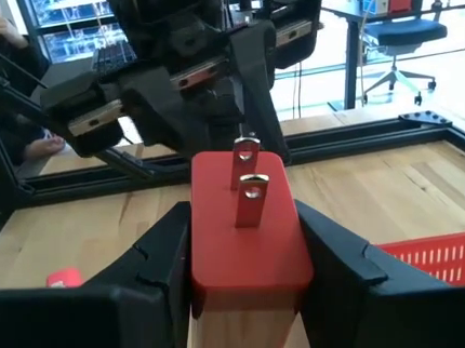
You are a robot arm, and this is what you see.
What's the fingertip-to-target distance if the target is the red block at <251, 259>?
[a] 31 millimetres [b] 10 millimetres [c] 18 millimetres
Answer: [a] 31 millimetres
